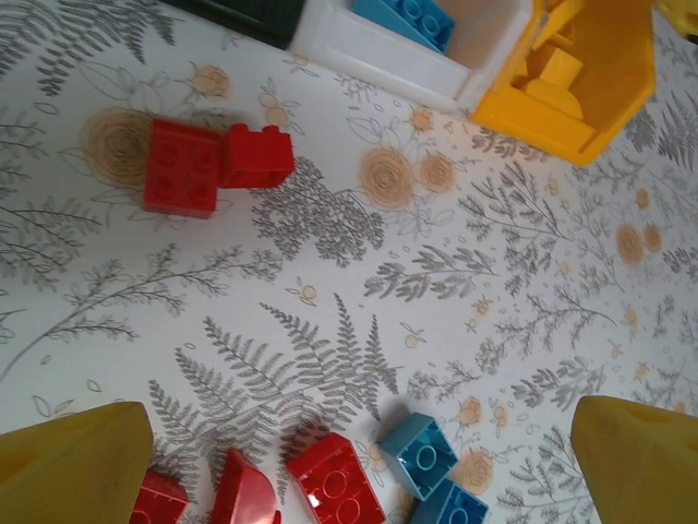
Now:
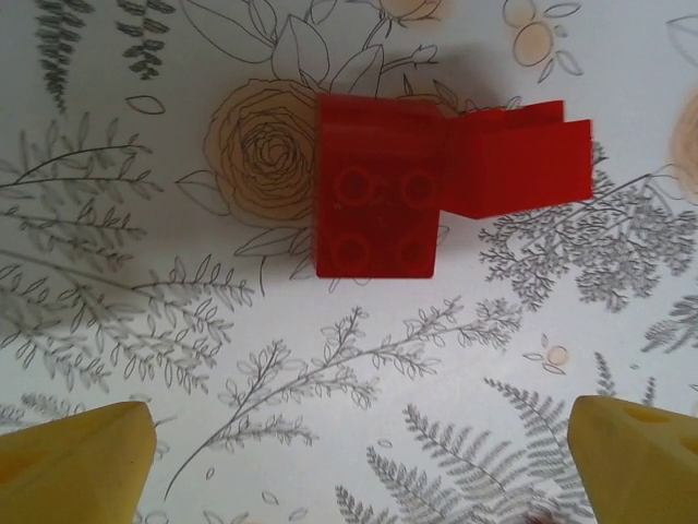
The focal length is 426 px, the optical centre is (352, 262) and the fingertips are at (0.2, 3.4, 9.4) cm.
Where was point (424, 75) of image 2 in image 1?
[217, 121]
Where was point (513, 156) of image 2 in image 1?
[250, 143]
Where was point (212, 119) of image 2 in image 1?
[87, 122]
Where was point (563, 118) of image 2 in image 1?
[277, 132]
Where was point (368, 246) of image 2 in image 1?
[175, 183]
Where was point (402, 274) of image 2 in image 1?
[196, 205]
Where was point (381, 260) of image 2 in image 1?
[183, 194]
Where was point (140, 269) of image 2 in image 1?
[20, 199]
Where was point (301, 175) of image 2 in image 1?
[141, 160]
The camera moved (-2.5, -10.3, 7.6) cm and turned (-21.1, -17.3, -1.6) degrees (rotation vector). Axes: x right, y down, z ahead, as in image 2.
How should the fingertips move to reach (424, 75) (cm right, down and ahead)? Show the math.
Same point in image 1: (217, 121)
Lens distortion: small
Without the rotation = (217, 121) rotated by (21.1, 17.3, 1.6) degrees = (344, -77)
Disparity in y = -77 - 75 = -152 px
Pixels from centre = -77 - 262 = -339 px
Depth = (focal length × move down - pixels from centre × move ahead) / disparity = (426 × (-10.3) - (-339) × 7.6) / (-152) = (-4387.8 - (-2576.4)) / (-152) = -1811.4 / (-152) = 11.9 cm
Right of the camera = (x - centre x) × depth / focal length = (424 - 352) × 11.9 / 426 = 2.0 cm
Down from the camera = (y - centre y) × depth / focal length = (75 - 262) × 11.9 / 426 = -5.2 cm
Offset = (right, down, depth) - fingertips = (2.0, -5.2, 11.9) - (0.2, 3.4, 9.4) = (1.8, -8.6, 2.5) cm
Would closing now pinch that exact spot? no
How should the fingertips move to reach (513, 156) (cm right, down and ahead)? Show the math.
Same point in image 1: (250, 143)
Lens distortion: small
Without the rotation = (250, 143) rotated by (21.1, 17.3, 1.6) degrees = (381, -51)
Disparity in y = -51 - 156 = -207 px
Pixels from centre = -51 - 262 = -313 px
Depth = (focal length × move down - pixels from centre × move ahead) / disparity = (426 × (-10.3) - (-313) × 7.6) / (-207) = (-4387.8 - (-2378.8)) / (-207) = -2009 / (-207) = 9.7 cm
Right of the camera = (x - centre x) × depth / focal length = (513 - 352) × 9.7 / 426 = 3.7 cm
Down from the camera = (y - centre y) × depth / focal length = (156 - 262) × 9.7 / 426 = -2.4 cm
Offset = (right, down, depth) - fingertips = (3.7, -2.4, 9.7) - (0.2, 3.4, 9.4) = (3.5, -5.8, 0.3) cm
Would closing now pinch that exact spot? no
